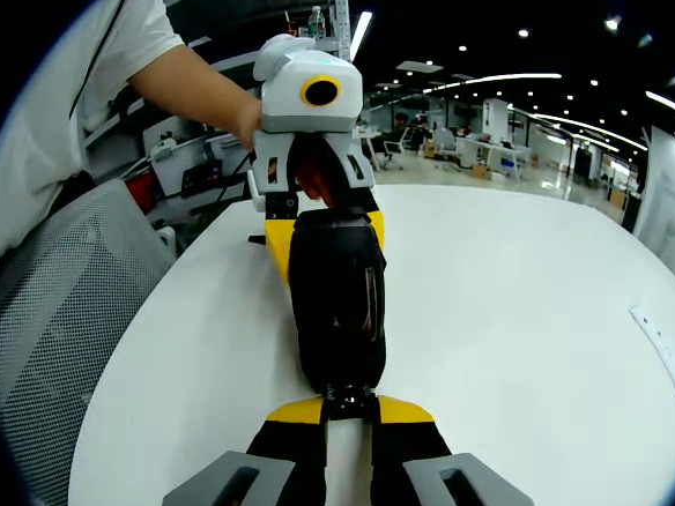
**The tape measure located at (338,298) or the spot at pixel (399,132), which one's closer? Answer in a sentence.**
Checking the spot at pixel (399,132) against the tape measure located at (338,298), the one with less depth is the tape measure located at (338,298).

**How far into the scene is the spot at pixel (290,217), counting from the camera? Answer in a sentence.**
The camera is separated from the spot at pixel (290,217) by 7.2 inches.

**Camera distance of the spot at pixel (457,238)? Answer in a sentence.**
The estimated depth of the spot at pixel (457,238) from the camera is 11.6 inches.

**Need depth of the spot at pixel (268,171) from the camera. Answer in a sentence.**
The estimated depth of the spot at pixel (268,171) from the camera is 7.6 inches.

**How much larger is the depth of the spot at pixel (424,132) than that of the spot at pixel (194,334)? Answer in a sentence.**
Depth-wise, the spot at pixel (424,132) exceeds the spot at pixel (194,334) by 185.4 inches.

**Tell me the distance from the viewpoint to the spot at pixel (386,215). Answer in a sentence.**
The spot at pixel (386,215) sits 14.9 inches from the camera.

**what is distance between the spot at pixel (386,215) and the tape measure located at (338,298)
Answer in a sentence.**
Taking depth into account, the spot at pixel (386,215) and the tape measure located at (338,298) are 11.3 inches apart.

